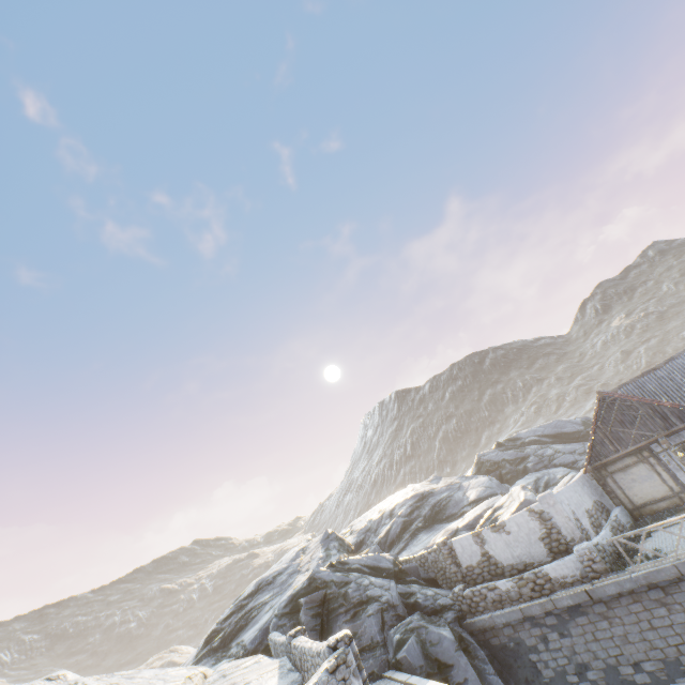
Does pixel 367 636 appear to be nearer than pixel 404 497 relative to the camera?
Yes

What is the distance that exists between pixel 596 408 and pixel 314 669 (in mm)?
17116

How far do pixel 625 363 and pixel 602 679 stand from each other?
8170 centimetres

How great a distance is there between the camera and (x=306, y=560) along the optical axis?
2438 cm

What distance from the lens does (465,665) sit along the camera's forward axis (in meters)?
14.1

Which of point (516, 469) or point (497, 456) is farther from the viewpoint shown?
point (497, 456)

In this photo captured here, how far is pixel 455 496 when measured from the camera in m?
30.0

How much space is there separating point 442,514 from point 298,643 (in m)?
19.0

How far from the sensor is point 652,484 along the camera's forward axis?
54.9 feet

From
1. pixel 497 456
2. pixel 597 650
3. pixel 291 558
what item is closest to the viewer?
pixel 597 650

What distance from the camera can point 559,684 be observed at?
1327cm

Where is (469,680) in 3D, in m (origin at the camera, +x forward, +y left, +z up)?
(13.80, -5.11, -13.61)

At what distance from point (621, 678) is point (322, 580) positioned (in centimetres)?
1256

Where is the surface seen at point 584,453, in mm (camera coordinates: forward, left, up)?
(31297, -22152, -10123)

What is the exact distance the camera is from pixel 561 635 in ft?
44.5

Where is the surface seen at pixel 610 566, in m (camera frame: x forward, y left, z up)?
(13.37, -10.46, -8.75)

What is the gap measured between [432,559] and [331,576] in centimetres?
568

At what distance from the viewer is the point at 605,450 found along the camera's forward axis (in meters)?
17.8

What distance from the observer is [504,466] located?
1391 inches

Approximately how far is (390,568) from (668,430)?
15.6m

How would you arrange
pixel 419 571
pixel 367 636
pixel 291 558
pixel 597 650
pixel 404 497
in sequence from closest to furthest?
pixel 597 650 < pixel 367 636 < pixel 419 571 < pixel 291 558 < pixel 404 497

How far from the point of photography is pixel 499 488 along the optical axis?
93.9 ft

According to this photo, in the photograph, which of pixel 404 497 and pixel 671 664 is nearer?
pixel 671 664
